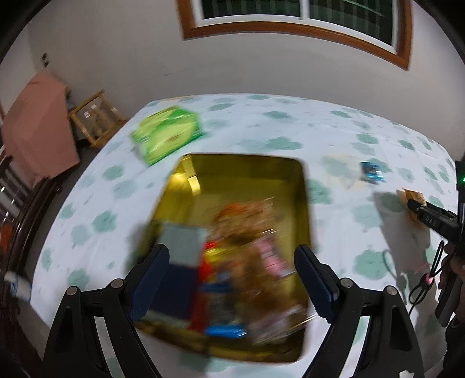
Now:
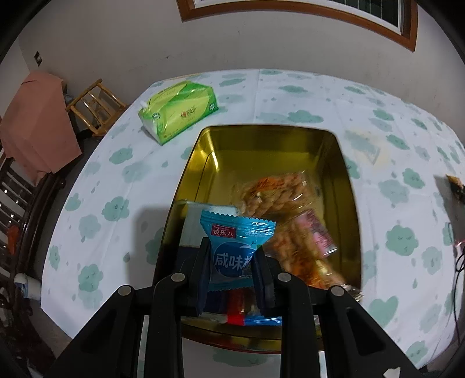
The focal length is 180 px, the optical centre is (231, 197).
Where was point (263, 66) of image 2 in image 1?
[258, 88]
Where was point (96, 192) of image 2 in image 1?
[88, 204]
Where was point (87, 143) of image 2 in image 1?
[84, 152]
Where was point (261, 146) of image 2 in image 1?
[236, 173]
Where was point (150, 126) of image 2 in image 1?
[140, 147]
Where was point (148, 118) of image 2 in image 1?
[139, 140]
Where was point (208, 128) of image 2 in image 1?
[185, 156]
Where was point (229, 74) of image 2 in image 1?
[219, 98]
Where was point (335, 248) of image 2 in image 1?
[291, 271]
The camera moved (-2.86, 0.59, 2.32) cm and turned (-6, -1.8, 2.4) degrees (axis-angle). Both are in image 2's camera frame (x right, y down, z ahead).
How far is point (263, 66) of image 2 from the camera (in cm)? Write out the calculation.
In image 1: (258, 88)
Lens distortion: too large to triangulate
Estimated depth ≈ 90.1 cm
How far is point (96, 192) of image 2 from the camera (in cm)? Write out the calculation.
In image 1: (88, 204)
Lens distortion: too large to triangulate
Estimated depth ≈ 27.0 cm
